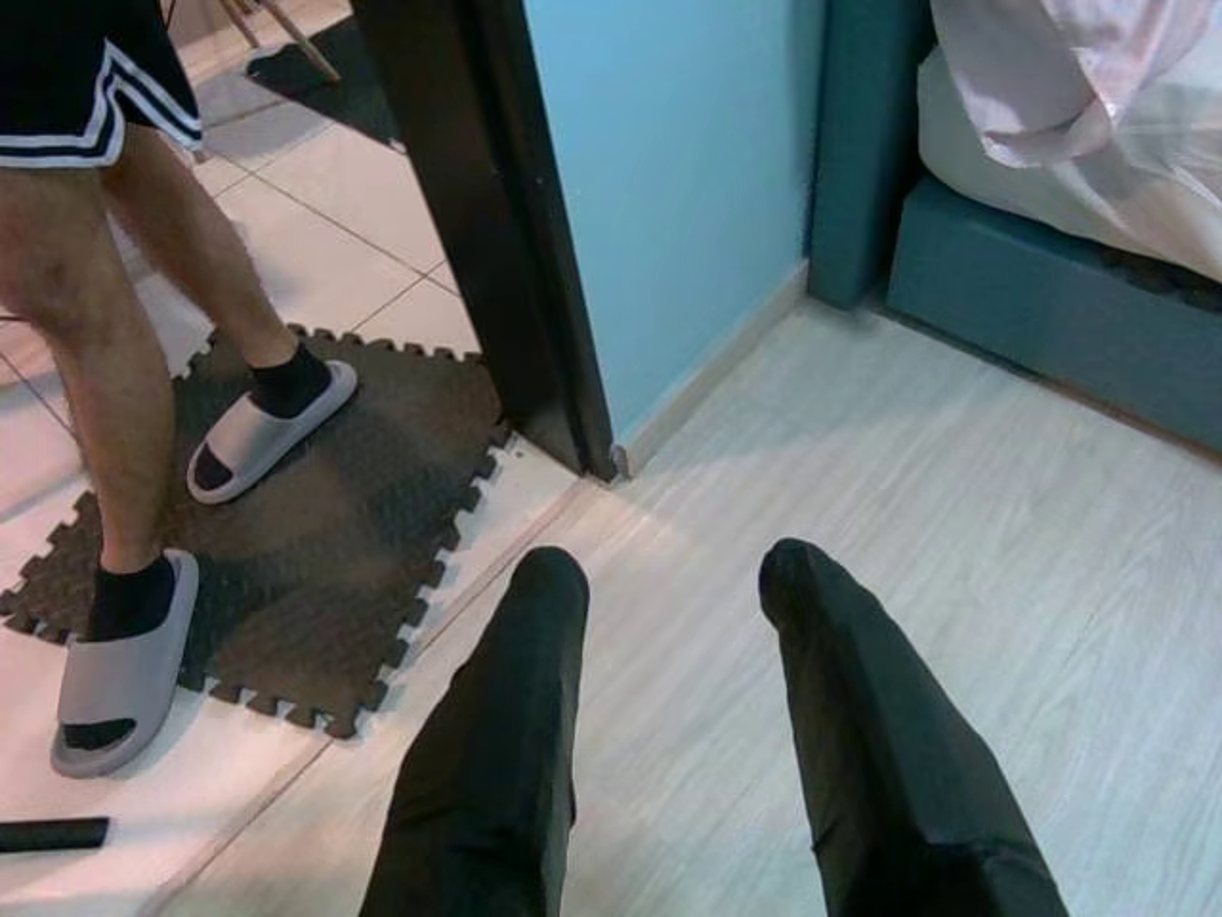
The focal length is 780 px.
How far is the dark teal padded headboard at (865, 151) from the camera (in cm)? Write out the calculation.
Actual size: about 11.4 cm
Edges: (818, 148), (917, 156)
Size in pixels = sqrt((917 - 818)^2 + (156 - 148)^2) = 99 px
Depth = focal length * actual size / size in pixels = 780 * 11.4 / 99 = 89.8 cm
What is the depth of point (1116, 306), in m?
0.849
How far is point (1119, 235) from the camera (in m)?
0.793
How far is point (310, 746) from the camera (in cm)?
81.4
